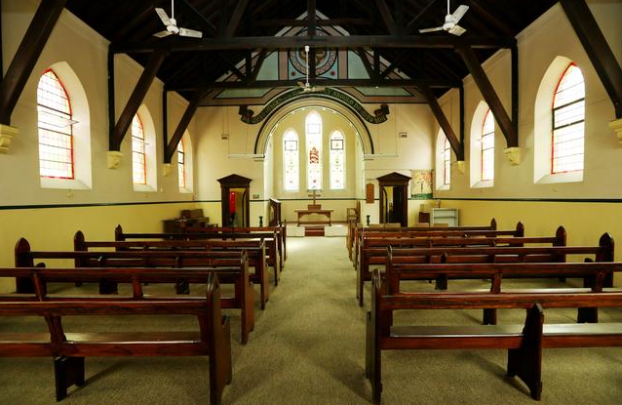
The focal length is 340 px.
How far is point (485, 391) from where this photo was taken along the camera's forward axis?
239 centimetres

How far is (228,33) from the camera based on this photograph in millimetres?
6734

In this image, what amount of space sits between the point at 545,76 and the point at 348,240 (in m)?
5.09

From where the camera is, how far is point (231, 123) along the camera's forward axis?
12252 mm

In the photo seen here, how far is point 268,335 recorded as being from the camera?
135 inches

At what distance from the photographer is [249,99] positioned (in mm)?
12125

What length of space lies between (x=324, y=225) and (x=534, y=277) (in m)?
7.58

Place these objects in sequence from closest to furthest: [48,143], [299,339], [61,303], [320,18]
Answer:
[61,303]
[299,339]
[48,143]
[320,18]

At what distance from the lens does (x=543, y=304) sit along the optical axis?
2307 mm

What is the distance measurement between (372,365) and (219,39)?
21.9ft

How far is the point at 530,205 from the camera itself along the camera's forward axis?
670cm

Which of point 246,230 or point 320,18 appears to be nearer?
point 246,230

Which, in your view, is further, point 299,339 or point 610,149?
point 610,149

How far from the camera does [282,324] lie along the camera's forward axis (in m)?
3.72

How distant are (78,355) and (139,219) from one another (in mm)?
6819

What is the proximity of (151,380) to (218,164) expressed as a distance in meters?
10.3

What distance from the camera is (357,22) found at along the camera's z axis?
8647mm

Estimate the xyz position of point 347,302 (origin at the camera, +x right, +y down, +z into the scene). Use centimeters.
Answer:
(48, 132, 447)

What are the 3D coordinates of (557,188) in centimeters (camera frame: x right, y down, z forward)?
(440, -24, 601)

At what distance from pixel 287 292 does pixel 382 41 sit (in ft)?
17.7

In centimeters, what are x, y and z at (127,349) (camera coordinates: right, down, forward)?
(-120, 97, 222)

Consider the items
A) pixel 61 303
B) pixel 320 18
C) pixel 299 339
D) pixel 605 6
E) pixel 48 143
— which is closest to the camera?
pixel 61 303

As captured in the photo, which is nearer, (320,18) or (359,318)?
(359,318)
